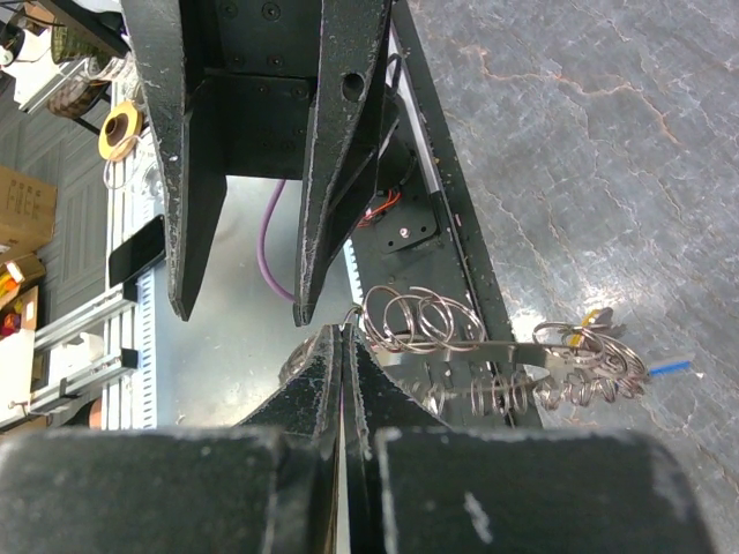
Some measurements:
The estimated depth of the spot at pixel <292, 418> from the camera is 8.2 centimeters.
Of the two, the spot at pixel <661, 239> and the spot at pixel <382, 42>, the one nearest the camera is the spot at pixel <382, 42>.
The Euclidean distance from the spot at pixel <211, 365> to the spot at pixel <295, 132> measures 50.8 centimeters.
